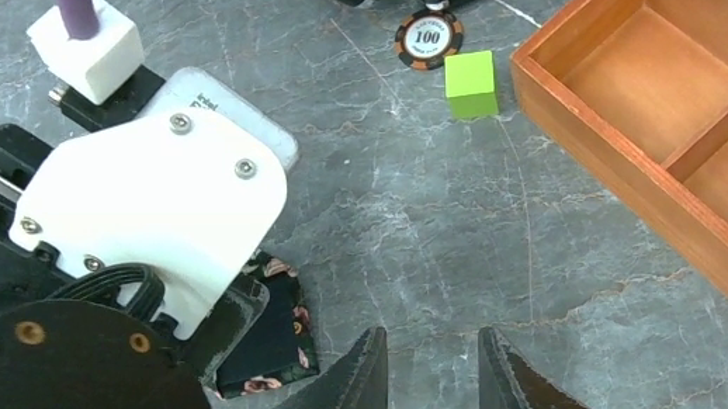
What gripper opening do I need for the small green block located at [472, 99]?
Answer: 0.025m
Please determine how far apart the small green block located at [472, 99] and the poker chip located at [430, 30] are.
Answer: 0.064m
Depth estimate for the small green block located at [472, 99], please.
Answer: 0.313m
